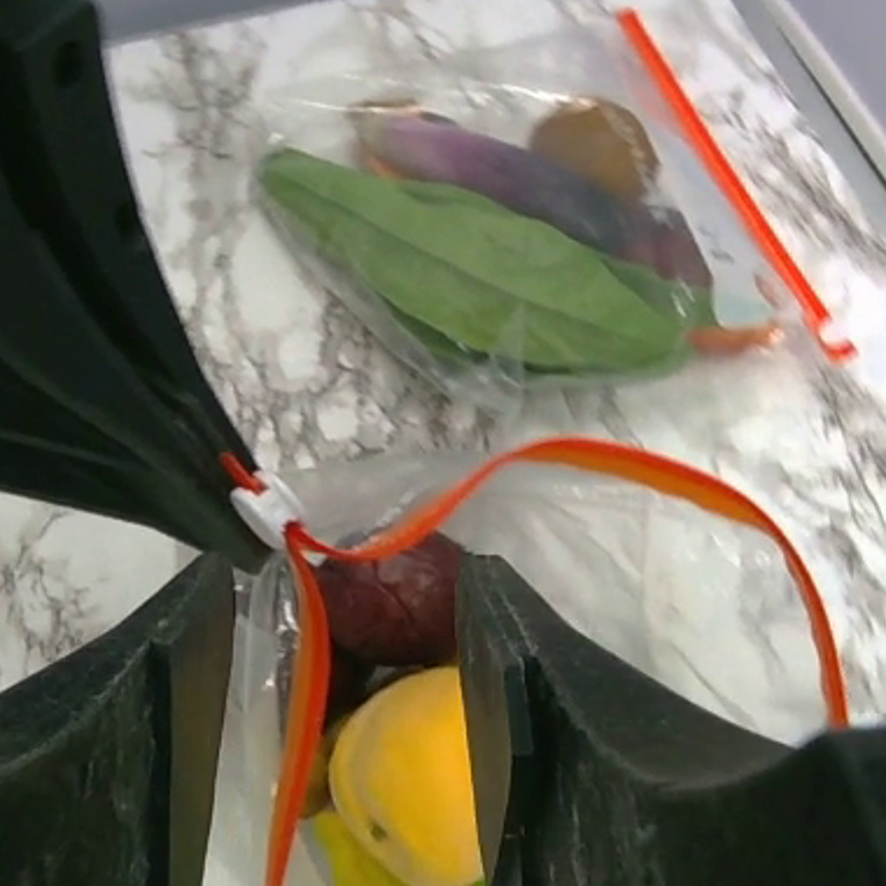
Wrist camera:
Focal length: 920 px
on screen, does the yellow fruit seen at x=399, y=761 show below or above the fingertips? In the shot, the yellow fruit seen at x=399, y=761 is below the fingertips.
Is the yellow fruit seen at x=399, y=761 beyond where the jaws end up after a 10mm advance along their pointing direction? yep
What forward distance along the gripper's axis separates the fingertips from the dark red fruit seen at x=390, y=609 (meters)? Roughly 0.108m ahead of the tips.
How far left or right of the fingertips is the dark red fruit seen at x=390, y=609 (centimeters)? About 1.0cm right.
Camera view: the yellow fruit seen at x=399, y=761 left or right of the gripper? Right, judging by the image.
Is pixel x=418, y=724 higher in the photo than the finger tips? Nope.
